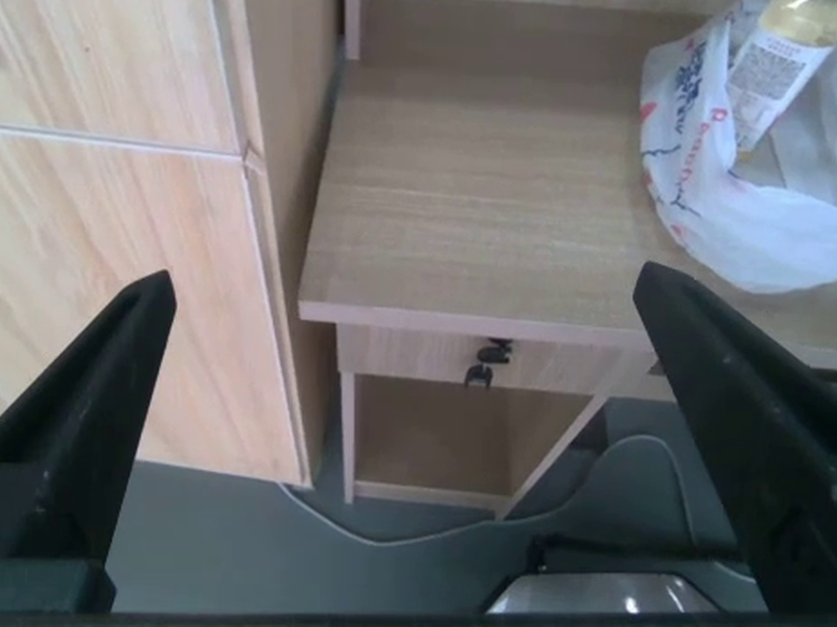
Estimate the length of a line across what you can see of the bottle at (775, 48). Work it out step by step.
Physical size ≈ 6.2 cm
Edges: (752, 31), (812, 75)
Size in pixels = √((812 − 752)² + (75 − 31)²) = 74 px
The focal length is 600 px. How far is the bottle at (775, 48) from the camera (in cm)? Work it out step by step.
Distance = focal length × physical size / size in pixels = 600 × 6.2 / 74 = 50.3 cm
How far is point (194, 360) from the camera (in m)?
0.71
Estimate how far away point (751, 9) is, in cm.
55.6
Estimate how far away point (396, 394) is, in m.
1.10
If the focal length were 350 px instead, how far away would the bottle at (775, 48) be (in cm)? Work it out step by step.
Distance = focal length × physical size / size in pixels = 350 × 6.2 / 74 = 29.3 cm
